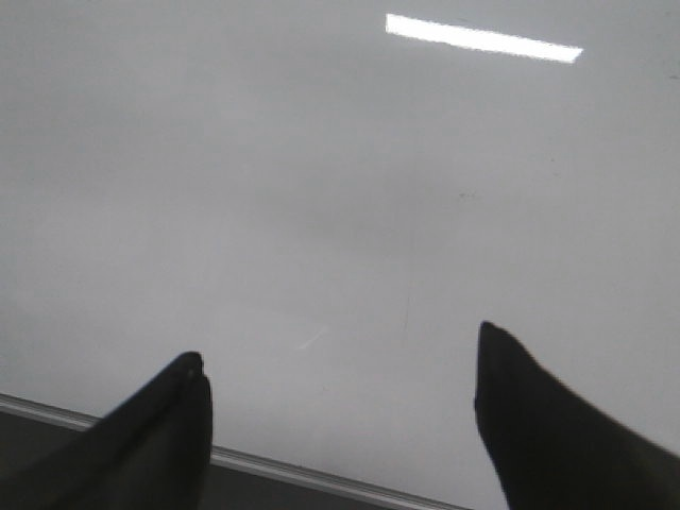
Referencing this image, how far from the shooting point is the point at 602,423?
0.080 metres

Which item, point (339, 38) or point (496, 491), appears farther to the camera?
point (496, 491)

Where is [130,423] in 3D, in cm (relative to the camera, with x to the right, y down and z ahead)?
(-3.2, 2.8, 8.3)

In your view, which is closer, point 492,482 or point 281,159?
point 281,159

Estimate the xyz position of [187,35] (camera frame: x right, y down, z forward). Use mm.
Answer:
(-91, -126, 321)

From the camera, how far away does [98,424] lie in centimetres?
8.4

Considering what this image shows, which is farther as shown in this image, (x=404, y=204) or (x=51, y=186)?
(x=51, y=186)

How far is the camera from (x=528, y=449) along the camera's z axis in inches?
3.55

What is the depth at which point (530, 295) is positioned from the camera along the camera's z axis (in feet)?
1.127

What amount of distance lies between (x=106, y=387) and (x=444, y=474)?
0.276 metres

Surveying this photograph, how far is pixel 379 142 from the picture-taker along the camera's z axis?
325 millimetres

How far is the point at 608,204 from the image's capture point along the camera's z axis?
316 mm

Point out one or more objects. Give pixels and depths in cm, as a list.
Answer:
- whiteboard [319, 182]: 33.9 cm

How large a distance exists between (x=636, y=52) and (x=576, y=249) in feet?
0.380

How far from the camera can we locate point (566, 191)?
318 mm

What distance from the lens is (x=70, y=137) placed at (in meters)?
0.358

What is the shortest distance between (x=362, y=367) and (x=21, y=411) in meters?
0.298
